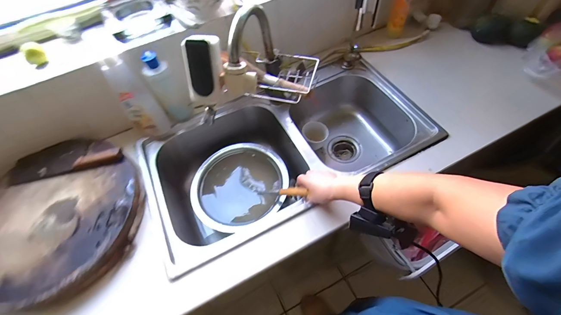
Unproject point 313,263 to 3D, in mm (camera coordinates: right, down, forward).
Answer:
(156, 496, 1230)

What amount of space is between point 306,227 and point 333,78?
0.526 meters

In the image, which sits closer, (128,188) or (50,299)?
(50,299)

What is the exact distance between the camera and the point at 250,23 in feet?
2.232

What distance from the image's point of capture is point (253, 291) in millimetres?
1197

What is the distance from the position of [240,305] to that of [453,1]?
1.472 metres

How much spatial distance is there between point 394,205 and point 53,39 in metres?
0.850

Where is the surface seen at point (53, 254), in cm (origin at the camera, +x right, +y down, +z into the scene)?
(-47.1, 20.1, 54.6)

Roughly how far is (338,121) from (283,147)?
24.2cm

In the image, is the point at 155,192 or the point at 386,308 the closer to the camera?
the point at 386,308

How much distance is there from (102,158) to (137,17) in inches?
14.60

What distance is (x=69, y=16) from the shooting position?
0.651m

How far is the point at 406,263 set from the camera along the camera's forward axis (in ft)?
2.041

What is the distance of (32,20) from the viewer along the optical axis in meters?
0.627

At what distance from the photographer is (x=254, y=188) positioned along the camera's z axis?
811 millimetres

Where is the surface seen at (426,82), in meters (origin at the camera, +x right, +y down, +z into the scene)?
(0.567, -0.290, 1.021)

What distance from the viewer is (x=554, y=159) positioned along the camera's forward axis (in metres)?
0.915

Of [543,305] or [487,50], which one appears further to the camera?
[487,50]

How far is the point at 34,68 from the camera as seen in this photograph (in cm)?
63.0

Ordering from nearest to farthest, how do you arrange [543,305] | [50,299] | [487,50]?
1. [543,305]
2. [50,299]
3. [487,50]

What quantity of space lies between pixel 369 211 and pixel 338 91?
1.861 ft

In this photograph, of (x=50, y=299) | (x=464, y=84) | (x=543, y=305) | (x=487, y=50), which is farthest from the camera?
(x=464, y=84)

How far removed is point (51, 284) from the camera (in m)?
0.513
